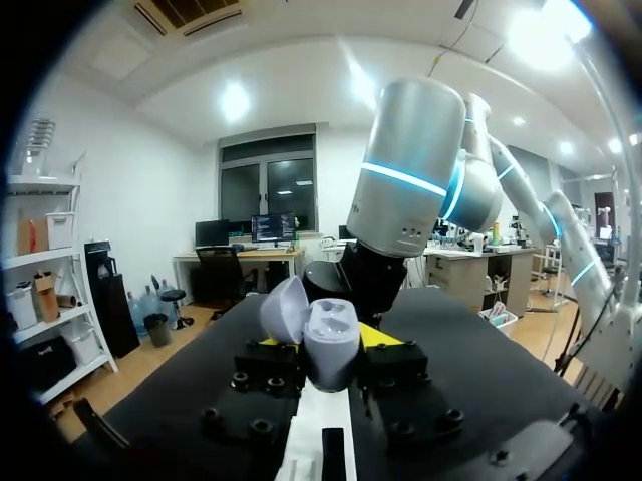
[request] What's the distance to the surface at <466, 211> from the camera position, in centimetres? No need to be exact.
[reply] I'd estimate 21 cm.
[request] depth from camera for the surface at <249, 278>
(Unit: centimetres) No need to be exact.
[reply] Looks like 195 cm.
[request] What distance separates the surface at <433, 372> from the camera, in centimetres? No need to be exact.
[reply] Roughly 26 cm from the viewpoint.
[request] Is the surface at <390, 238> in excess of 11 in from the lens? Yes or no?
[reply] no
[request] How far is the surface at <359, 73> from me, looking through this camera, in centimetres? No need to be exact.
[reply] It's roughly 159 cm from the lens.
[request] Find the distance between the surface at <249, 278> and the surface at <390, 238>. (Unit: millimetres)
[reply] About 1980 mm, straight-line.
